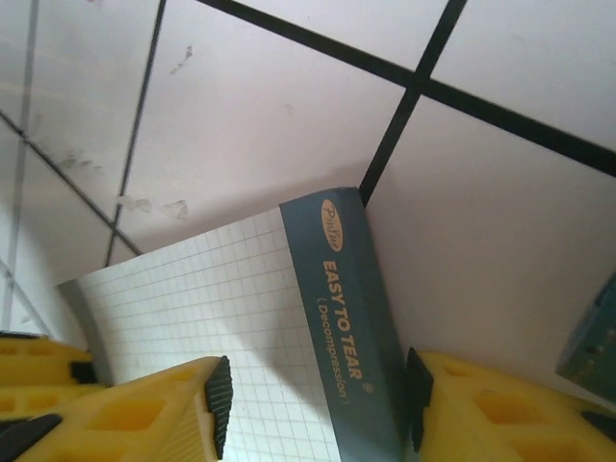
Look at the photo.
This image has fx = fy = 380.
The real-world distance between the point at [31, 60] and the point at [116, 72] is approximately 3.2 in.
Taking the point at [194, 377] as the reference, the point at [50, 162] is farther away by 4.4 in.
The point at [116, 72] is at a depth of 6.0 in.
